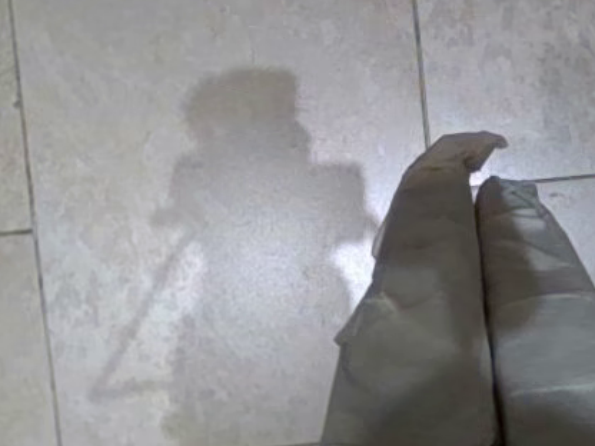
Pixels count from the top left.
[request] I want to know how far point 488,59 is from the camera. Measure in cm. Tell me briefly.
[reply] Its depth is about 76.8cm.
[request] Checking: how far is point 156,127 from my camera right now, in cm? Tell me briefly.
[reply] About 79.9cm from the camera.
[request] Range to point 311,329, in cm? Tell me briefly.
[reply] The depth is 79.1cm.
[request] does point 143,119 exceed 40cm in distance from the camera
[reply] yes
